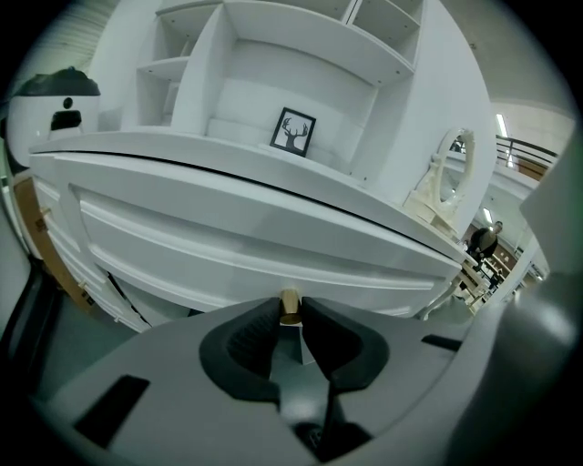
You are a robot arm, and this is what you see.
Which sits further from the lens, the surface at [320, 121] or the drawer at [255, 245]? Use a full sentence.
Of the drawer at [255, 245] and the surface at [320, 121], the camera is farther from the surface at [320, 121].
quick q: the small brass-coloured knob at [290, 301] under 200 mm from the cam? True or false?
true
depth of the surface at [268, 158]
Report lengths in millimeters. Use a full sentence.
From the lens, the surface at [268, 158] is about 72 mm away.
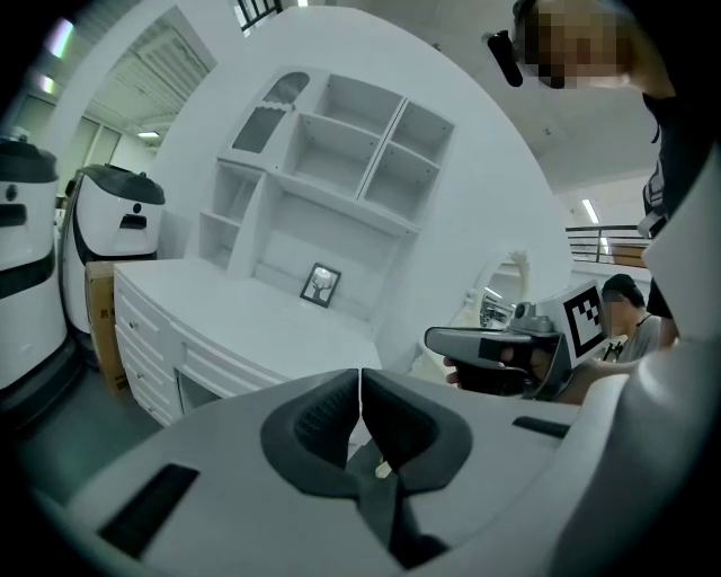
Which sits further from the lens, the surface at [238, 328] or the white desk at [236, 311]? Use a full sentence.
Of the white desk at [236, 311] and the surface at [238, 328], the camera is farther from the white desk at [236, 311].
quick q: the surface at [439, 298] under 2300 mm from the cam? True or false?
true
depth of the surface at [364, 182]
Report lengths in millimeters. Use a full sentence.
From the lens, the surface at [364, 182] is about 647 mm away.
